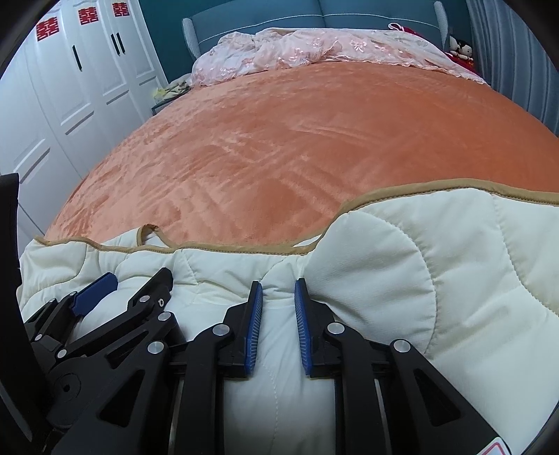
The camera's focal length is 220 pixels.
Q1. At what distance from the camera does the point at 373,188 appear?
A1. 0.156 m.

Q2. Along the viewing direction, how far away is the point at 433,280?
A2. 0.069 m.

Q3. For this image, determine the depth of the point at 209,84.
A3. 0.875 m.

